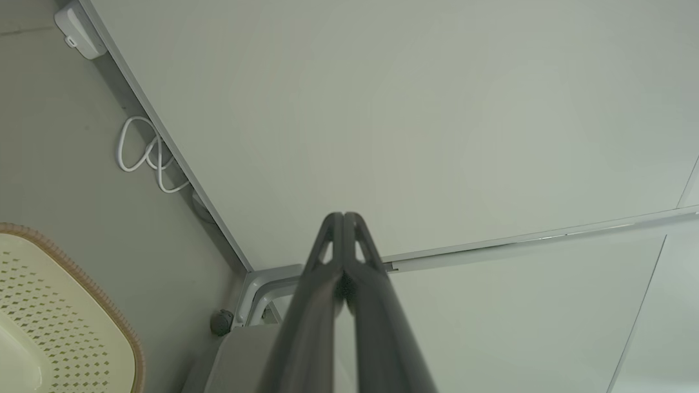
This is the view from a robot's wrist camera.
Need depth of point (456, 90) from the camera.
(1) 102.1 centimetres
(2) 268.6 centimetres
(3) 165.6 centimetres
(4) 63.0 centimetres
(4)
Range to the basket seen at (16, 339)?
(1) 154.5 centimetres
(2) 78.0 centimetres
(3) 39.4 centimetres
(3)
Which is nearer to us in this shot, point (621, 98) or point (667, 3)?
(1) point (621, 98)
(2) point (667, 3)
(2)
Which object lies further away from the lens, point (26, 255) or point (134, 121)?
(1) point (26, 255)
(2) point (134, 121)
(2)
If I'm looking through this camera, how far away is point (561, 107)?
(1) 93.1 centimetres
(2) 64.2 centimetres
(2)
